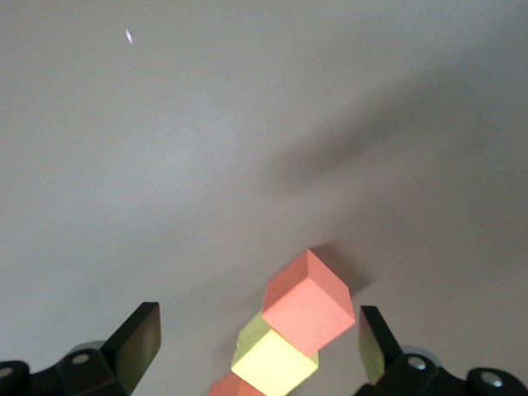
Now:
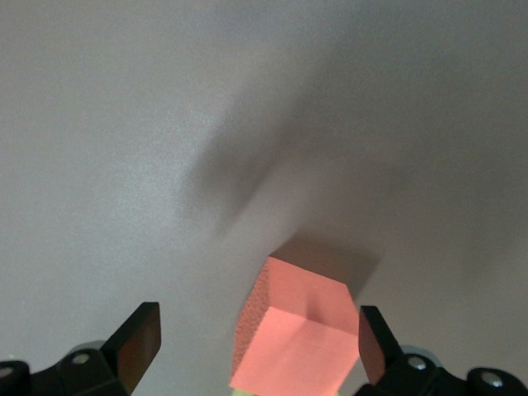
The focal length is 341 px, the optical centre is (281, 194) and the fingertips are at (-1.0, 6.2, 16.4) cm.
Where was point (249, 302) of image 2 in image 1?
[284, 272]
